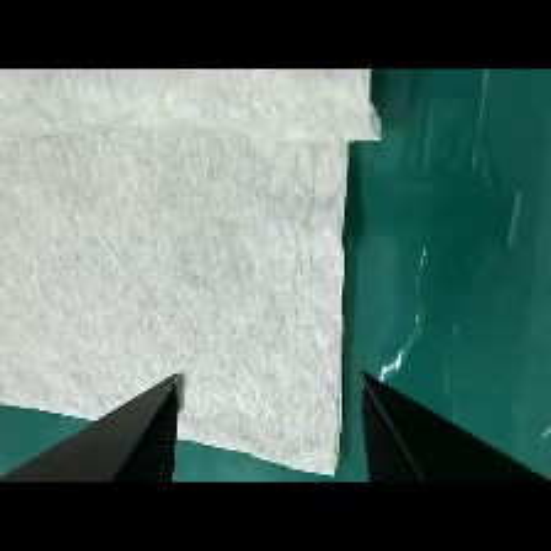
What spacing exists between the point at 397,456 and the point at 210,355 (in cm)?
16.1

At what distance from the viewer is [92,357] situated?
0.321 m

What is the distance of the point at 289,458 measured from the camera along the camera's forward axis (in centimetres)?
30.3

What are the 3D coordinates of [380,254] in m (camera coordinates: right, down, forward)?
(0.063, -0.023, 0.253)

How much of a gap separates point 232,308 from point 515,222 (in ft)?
0.429

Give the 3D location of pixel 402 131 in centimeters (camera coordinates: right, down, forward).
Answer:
(6.7, -7.2, 23.3)

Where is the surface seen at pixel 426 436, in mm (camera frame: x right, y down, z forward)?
(43, 30, 131)

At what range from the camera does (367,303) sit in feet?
0.863

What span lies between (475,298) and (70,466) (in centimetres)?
19.9

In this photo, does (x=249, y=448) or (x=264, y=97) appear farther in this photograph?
(x=249, y=448)

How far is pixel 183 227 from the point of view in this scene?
0.273 metres

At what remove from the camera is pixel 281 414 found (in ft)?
0.970

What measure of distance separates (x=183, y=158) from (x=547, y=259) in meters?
0.163

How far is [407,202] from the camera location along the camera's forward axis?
0.795 ft

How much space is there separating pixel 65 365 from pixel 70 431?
0.055 metres

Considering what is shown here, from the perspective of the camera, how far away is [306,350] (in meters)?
0.279

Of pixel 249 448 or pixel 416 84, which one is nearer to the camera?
pixel 416 84

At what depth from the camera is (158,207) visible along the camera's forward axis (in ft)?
0.897

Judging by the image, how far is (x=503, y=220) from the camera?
0.234 metres

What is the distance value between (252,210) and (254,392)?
97 millimetres
